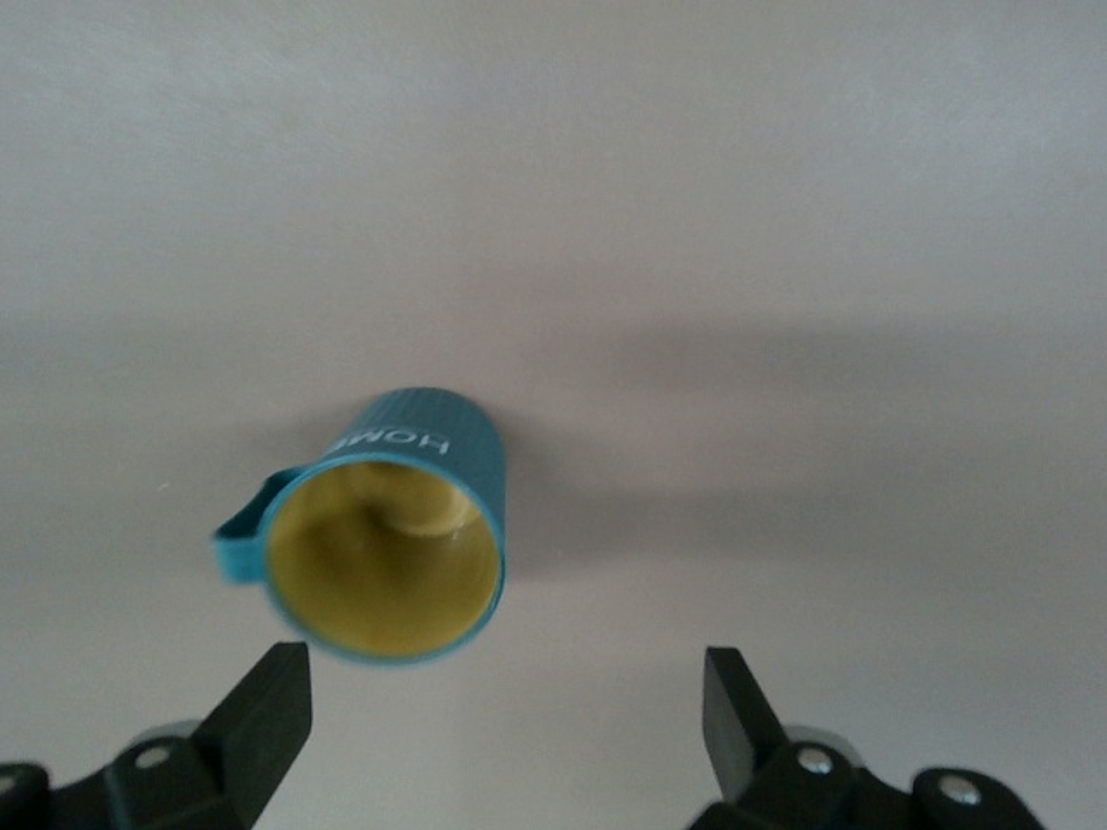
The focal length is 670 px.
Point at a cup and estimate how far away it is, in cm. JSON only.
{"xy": [390, 547], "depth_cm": 30.3}
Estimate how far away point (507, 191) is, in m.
0.279
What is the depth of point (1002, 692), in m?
0.368
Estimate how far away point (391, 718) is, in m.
0.358
